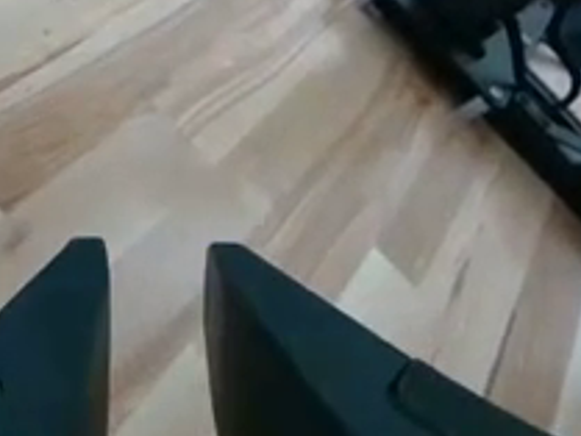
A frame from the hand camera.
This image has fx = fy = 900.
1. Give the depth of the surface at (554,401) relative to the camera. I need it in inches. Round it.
About 21 inches.
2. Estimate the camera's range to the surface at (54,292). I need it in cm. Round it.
About 9 centimeters.
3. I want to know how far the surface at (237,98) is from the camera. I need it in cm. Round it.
About 49 centimeters.
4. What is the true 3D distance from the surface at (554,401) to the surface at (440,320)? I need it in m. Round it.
About 0.08 meters.
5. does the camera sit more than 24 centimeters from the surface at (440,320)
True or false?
True.
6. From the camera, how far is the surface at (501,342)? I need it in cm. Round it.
About 53 centimeters.
